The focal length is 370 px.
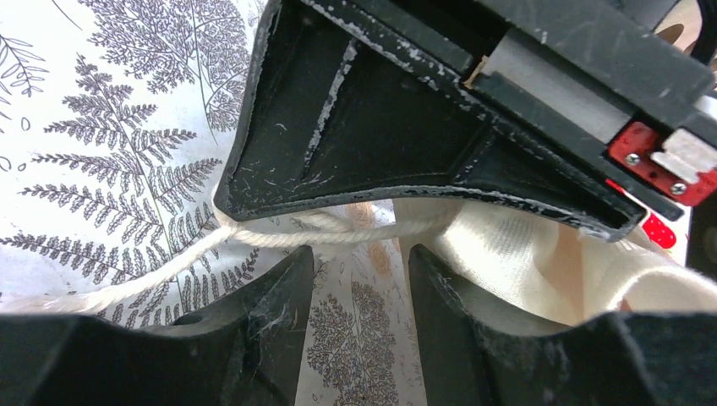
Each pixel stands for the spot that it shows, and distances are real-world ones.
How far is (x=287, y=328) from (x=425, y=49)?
0.255 ft

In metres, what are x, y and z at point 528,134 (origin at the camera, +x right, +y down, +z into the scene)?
(0.035, -0.015, 0.077)

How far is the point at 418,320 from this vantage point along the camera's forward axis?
0.412 ft

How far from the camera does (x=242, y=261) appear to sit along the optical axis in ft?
0.59

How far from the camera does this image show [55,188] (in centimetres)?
12.5

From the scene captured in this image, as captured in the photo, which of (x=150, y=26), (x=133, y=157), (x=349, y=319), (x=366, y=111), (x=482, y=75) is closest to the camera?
(x=482, y=75)

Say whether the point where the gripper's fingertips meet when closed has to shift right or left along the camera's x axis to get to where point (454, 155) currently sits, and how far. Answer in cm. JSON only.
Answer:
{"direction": "right", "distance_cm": 2.5}

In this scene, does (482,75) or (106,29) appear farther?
(106,29)

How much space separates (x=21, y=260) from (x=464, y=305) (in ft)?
0.43

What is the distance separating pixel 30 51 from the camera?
0.440ft

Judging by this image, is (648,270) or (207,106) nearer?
(648,270)

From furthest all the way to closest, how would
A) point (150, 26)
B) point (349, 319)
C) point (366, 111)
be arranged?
point (349, 319)
point (150, 26)
point (366, 111)

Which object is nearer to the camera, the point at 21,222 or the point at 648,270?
the point at 648,270

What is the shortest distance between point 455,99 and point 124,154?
137 millimetres

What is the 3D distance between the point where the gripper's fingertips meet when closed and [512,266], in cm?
6.1

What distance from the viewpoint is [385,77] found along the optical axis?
3.62 inches

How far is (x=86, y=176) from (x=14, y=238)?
3.2 cm

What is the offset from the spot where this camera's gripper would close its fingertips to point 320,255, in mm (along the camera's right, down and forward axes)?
(-26, 12, 80)

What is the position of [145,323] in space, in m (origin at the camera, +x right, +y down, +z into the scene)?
(-0.080, 0.043, 0.134)

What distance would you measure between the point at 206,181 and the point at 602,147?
0.536ft

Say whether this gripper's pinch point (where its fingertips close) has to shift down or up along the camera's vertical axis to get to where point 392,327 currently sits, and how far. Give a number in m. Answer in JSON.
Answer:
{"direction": "down", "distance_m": 0.070}

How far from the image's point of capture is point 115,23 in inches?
6.57

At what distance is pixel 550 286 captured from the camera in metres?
0.11

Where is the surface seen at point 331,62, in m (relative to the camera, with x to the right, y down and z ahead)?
(-0.008, -0.037, 0.094)

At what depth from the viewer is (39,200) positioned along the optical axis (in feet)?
0.40

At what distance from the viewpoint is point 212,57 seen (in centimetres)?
21.2

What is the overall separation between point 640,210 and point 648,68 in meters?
0.03
